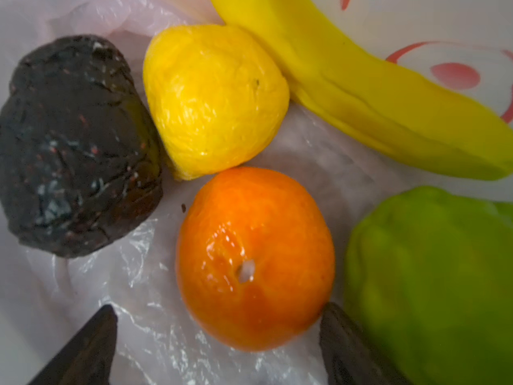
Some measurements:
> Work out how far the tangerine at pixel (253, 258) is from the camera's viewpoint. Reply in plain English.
Seen from the camera, the tangerine at pixel (253, 258) lies at a depth of 88 mm.
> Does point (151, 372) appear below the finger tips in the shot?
Yes.
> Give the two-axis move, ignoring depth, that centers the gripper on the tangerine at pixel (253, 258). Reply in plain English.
The end effector points straight at the tangerine at pixel (253, 258) after shifting 12 mm right and 22 mm up.
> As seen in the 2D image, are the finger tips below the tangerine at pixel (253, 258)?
Yes.
